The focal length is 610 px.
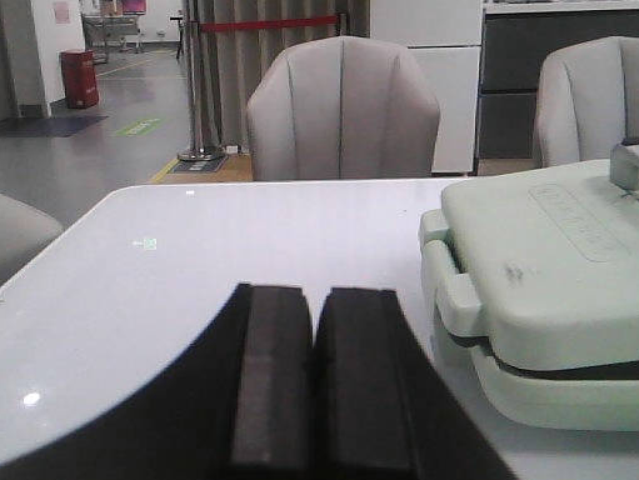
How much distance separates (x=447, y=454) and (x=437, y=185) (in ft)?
2.75

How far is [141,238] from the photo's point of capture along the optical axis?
29.11 inches

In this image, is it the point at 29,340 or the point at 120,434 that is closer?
the point at 120,434

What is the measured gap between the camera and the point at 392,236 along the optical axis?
28.29 inches

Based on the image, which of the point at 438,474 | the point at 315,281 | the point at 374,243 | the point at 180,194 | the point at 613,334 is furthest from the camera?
the point at 180,194

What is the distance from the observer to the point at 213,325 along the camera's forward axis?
0.10m

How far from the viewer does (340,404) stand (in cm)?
8.3

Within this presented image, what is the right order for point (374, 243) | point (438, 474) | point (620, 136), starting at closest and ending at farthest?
point (438, 474)
point (374, 243)
point (620, 136)

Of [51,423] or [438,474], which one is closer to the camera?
[438,474]

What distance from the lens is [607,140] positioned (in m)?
1.33

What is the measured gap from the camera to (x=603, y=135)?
4.365 ft

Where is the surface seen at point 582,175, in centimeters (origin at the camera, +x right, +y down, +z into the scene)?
(22.2, -5.5, 52.0)

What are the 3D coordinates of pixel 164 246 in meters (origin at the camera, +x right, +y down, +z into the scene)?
(-0.179, 0.008, 0.713)

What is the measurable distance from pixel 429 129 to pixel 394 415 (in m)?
1.45

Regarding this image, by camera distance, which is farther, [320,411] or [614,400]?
[614,400]

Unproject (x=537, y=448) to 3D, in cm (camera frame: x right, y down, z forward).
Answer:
(13.3, 12.7, 39.1)

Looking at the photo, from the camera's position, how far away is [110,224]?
2.586ft

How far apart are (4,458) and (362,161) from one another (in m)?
1.30

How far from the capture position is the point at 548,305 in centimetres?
35.6

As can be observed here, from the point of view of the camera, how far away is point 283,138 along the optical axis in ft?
5.14

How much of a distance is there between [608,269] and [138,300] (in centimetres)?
40.9

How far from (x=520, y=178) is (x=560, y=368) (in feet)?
0.76
